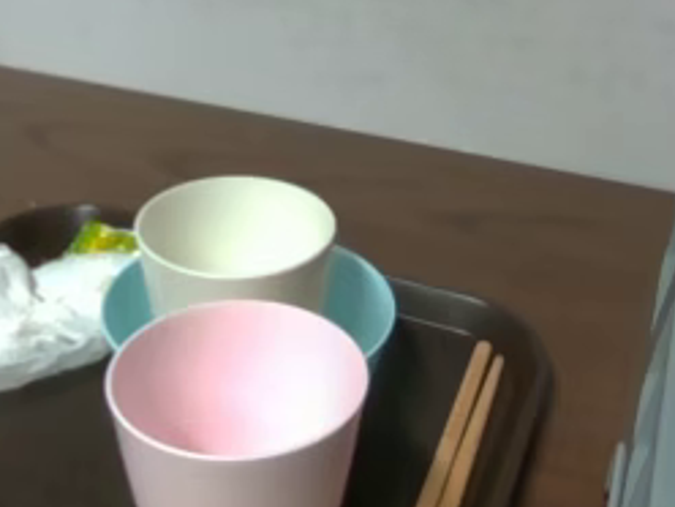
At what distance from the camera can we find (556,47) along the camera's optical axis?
1.910 feet

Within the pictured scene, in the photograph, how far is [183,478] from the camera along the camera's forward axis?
9.20 inches

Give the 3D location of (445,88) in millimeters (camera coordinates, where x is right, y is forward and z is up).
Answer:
(76, 623, 116)

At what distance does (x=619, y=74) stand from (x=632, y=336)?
0.21m

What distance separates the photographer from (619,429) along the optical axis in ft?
1.25

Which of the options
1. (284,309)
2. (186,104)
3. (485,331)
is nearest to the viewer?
(284,309)

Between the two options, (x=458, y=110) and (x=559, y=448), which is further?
(x=458, y=110)

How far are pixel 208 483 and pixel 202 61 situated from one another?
0.50 metres

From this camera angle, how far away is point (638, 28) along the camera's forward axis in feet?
1.83

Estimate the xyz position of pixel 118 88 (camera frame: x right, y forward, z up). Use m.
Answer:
(-0.176, 0.713, 0.133)

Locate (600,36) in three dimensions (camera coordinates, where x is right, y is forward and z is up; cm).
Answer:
(17.1, 56.8, 14.0)

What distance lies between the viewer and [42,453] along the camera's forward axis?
1.142ft

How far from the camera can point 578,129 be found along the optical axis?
60.1 centimetres

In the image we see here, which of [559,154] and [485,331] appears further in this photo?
[559,154]

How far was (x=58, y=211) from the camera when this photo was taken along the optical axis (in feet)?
1.61

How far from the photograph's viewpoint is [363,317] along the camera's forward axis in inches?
14.55

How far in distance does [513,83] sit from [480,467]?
33.0cm

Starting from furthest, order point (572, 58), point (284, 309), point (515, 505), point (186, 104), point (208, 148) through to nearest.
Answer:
point (186, 104) > point (208, 148) > point (572, 58) > point (515, 505) > point (284, 309)

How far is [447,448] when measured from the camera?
0.35 metres

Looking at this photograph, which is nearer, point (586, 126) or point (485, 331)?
point (485, 331)

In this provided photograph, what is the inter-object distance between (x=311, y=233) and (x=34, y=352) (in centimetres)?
13.0

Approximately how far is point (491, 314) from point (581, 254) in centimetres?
11.1

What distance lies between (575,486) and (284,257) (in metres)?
0.15
